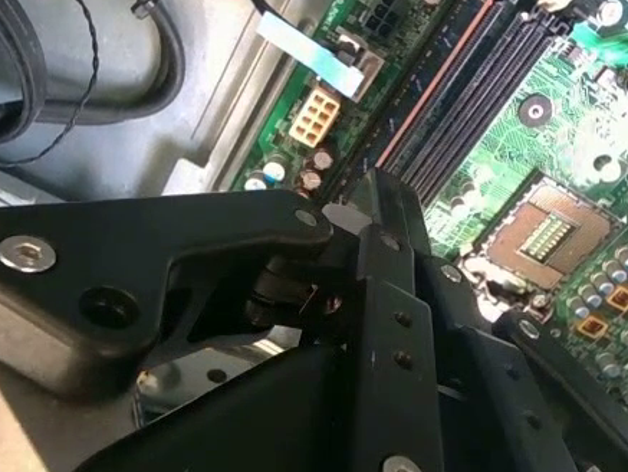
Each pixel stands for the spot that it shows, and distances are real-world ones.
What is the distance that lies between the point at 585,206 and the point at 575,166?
1.8cm

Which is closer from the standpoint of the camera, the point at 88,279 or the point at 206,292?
the point at 88,279

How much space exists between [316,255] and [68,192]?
0.169 m

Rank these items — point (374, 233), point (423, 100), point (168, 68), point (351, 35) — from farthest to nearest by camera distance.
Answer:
point (168, 68) > point (351, 35) > point (423, 100) > point (374, 233)

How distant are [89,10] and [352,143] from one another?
103mm

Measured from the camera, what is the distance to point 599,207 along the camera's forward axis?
0.696 feet

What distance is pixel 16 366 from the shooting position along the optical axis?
69 millimetres

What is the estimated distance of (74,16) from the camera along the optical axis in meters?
0.205

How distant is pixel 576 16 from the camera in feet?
0.528

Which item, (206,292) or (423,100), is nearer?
(206,292)

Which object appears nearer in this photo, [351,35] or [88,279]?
[88,279]

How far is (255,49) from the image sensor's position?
0.206m

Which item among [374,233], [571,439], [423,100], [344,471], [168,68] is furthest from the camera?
[168,68]

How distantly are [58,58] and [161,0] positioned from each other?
0.046m

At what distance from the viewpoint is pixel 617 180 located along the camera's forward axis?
0.206 meters

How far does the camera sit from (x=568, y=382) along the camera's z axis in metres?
0.100

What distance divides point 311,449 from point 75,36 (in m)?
0.190

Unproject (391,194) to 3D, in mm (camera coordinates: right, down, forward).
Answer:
(20, -11, 145)

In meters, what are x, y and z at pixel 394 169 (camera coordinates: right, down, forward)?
(0.030, -0.025, 0.207)

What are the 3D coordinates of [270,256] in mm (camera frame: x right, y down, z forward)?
(-8, 4, 104)

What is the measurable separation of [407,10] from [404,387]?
0.430 feet

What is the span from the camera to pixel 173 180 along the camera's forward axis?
0.740ft

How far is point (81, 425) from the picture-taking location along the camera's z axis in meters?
0.068
